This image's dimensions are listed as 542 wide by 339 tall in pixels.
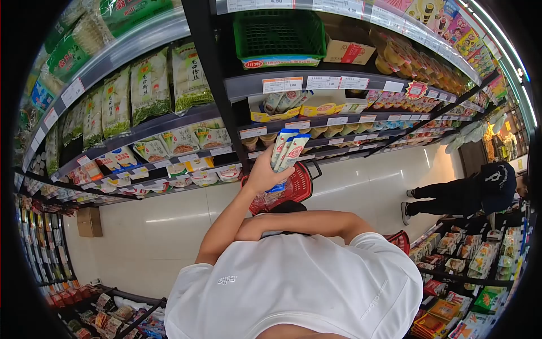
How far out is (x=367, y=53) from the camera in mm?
349

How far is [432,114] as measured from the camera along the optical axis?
0.72m

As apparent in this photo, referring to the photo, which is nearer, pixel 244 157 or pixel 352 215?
pixel 352 215

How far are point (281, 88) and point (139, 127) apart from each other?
0.42 metres

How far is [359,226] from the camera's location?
1.251 ft

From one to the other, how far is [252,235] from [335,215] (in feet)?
0.72

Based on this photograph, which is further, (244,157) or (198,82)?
(244,157)

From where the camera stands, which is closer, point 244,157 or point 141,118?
point 141,118

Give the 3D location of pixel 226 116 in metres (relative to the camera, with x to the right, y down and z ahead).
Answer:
(-0.134, -0.142, 0.430)

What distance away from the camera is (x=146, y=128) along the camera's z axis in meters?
0.38

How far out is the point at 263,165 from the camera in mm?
393

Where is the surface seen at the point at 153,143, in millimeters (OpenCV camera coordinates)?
(-486, -104, 547)

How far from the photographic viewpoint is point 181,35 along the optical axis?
6.34 inches

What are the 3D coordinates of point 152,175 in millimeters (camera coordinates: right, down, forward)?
(-771, 32, 870)

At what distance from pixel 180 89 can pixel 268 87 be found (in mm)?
231

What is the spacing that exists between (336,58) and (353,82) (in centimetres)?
8.0

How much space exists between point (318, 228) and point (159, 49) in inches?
26.57

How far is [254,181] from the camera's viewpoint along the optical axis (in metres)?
0.40

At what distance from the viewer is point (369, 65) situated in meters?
0.40

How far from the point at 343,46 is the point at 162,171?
102.1 cm

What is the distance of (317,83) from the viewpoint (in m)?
0.38
